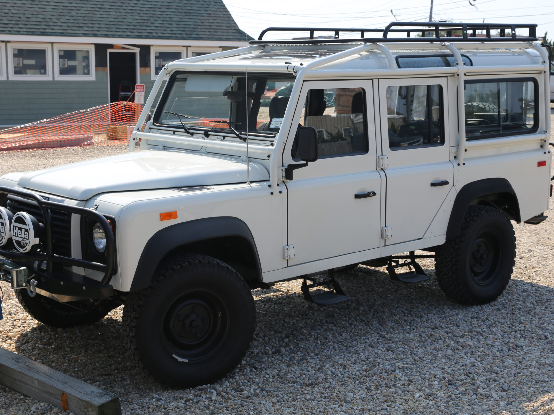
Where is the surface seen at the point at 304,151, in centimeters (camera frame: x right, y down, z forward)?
(18, -36, 406)

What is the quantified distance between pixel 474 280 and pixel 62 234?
11.9 feet

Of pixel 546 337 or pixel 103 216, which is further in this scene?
pixel 546 337

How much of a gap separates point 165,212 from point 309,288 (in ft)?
6.42

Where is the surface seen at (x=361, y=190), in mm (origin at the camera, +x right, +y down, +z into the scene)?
(617, -121, 4661)

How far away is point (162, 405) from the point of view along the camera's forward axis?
12.4ft

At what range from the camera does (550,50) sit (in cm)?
616

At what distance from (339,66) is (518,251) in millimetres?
4016

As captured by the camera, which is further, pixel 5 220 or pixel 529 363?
pixel 529 363

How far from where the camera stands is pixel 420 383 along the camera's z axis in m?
4.20

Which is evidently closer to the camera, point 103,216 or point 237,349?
point 103,216

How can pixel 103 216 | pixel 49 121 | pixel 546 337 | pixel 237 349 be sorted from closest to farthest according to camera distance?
pixel 103 216, pixel 237 349, pixel 546 337, pixel 49 121

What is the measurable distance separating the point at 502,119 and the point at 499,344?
79.8 inches

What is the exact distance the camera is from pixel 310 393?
13.2 feet

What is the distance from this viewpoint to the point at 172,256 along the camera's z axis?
390cm

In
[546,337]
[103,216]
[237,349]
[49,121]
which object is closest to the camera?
[103,216]

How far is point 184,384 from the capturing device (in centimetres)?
393

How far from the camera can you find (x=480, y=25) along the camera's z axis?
18.7 ft

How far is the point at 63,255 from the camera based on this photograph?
3784mm

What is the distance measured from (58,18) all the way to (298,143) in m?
16.5

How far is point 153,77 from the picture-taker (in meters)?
20.1

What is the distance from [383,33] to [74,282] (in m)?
3.12

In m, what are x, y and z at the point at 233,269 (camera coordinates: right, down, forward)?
(-0.29, 0.40, 4.18)
